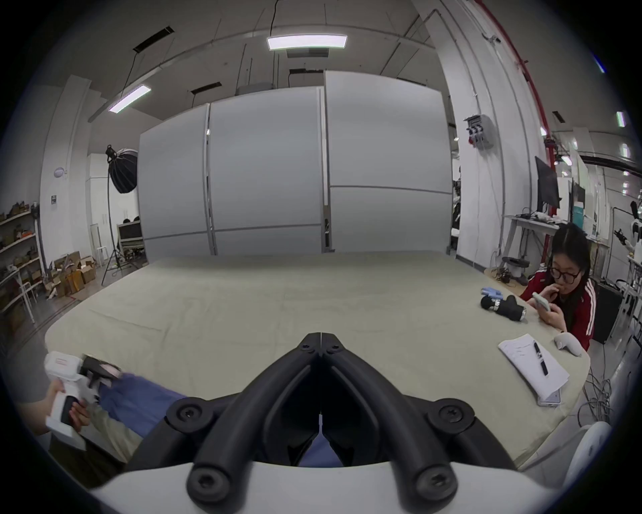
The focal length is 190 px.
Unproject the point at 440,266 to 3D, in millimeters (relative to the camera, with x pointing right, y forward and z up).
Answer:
(626, 871, -48)

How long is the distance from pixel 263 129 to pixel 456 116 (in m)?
2.457

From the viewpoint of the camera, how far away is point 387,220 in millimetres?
1526

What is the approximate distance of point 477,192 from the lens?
1657 mm

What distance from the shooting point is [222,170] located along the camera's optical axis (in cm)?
136.5

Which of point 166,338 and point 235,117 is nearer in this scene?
point 166,338

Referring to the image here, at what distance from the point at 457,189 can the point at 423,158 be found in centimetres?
213.6

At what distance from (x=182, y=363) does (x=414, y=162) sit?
6.211 feet

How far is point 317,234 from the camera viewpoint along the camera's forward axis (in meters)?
1.556

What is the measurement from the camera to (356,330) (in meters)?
0.456

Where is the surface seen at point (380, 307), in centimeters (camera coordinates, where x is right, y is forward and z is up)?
(18.2, 55.4, -15.2)

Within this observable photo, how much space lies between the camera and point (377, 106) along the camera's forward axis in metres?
1.249

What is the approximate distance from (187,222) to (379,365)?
1837mm

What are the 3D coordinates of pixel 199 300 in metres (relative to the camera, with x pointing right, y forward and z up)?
(-0.440, 0.592, -0.155)

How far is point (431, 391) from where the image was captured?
0.255 meters

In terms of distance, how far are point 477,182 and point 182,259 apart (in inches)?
117.65

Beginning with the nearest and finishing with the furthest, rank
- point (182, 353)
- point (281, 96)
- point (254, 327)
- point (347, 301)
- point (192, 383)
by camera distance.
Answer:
point (192, 383) < point (182, 353) < point (254, 327) < point (347, 301) < point (281, 96)

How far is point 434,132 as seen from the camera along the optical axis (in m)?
1.312

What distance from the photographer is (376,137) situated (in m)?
1.332

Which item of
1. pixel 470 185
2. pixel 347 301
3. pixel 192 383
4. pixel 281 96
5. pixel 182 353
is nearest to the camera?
pixel 192 383

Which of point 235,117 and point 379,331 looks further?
point 235,117

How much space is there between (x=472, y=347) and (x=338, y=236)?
4.251 feet

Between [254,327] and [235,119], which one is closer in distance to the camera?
[254,327]
